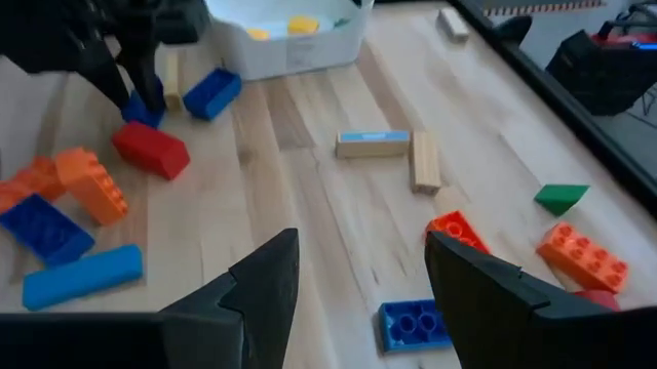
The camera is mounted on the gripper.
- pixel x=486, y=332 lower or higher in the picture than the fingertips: lower
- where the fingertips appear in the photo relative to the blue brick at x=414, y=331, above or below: above
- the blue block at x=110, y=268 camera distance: 9.9 inches
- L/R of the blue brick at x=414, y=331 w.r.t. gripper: right
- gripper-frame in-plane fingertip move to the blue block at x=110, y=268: 7.2 inches to the left, then 3.6 inches down
